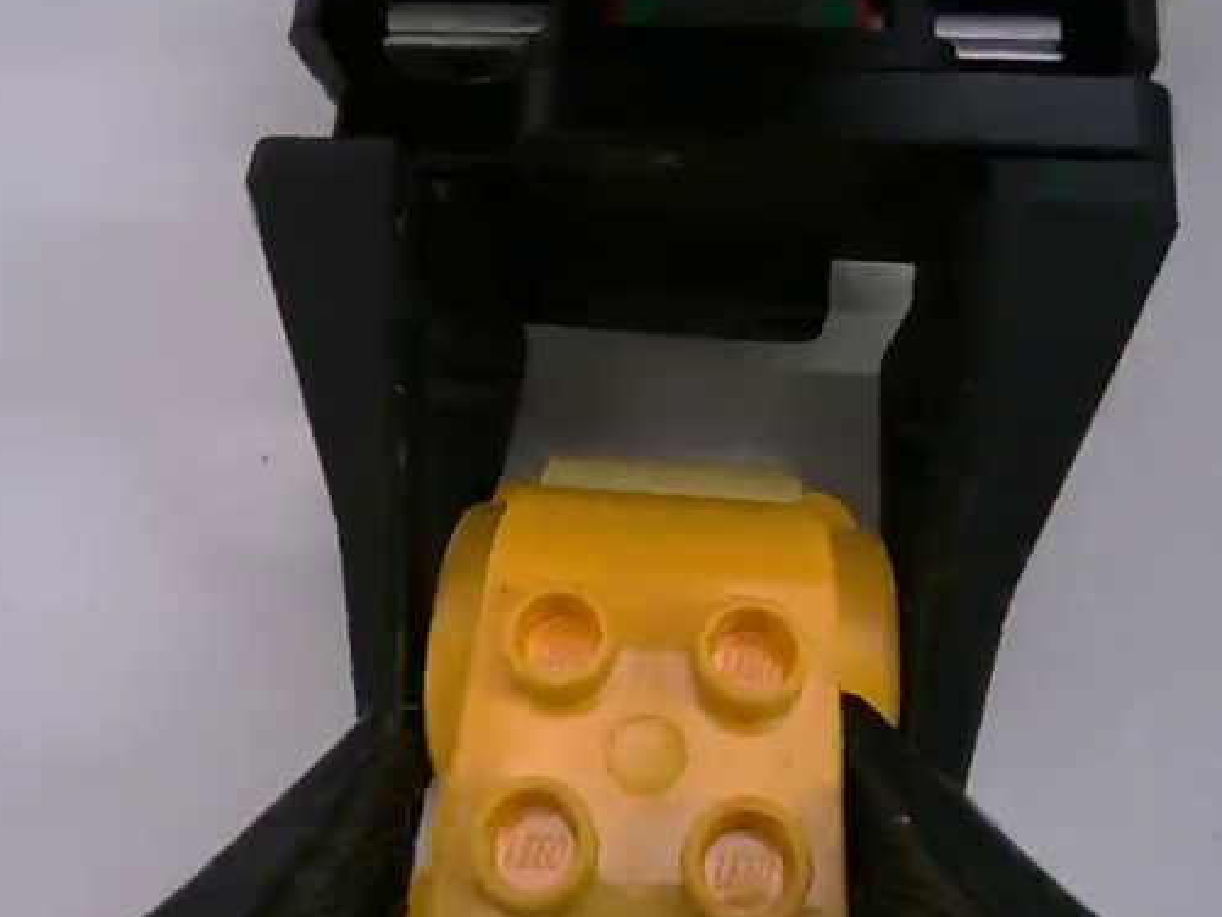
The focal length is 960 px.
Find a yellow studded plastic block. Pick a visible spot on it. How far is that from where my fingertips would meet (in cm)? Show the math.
Where the fingertips would meet: at (613, 752), depth ≈ 9.5 cm
Yellow studded plastic block: at (645, 654), depth ≈ 8.8 cm
Ahead = object depth - fingertip depth = 8.8 - 9.5 = -0.7 cm
Right of the fingertips ≈ 0.3 cm
Down from the fingertips ≈ -1.2 cm
Total distance = √(ahead² + right² + down²) = √((-0.7)² + 0.3² + (-1.2)²) = 1.4 cm
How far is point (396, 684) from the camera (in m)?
0.111
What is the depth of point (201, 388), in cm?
17.4
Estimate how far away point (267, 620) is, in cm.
14.8
